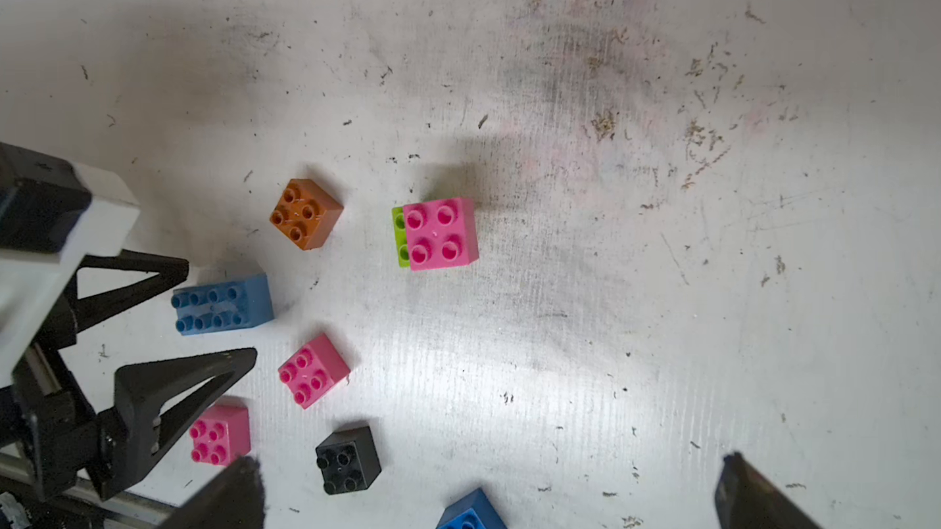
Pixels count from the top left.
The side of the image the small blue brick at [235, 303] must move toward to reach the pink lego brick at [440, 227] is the right.
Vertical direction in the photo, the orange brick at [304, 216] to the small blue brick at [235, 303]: down.
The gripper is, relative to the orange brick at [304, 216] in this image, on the right.
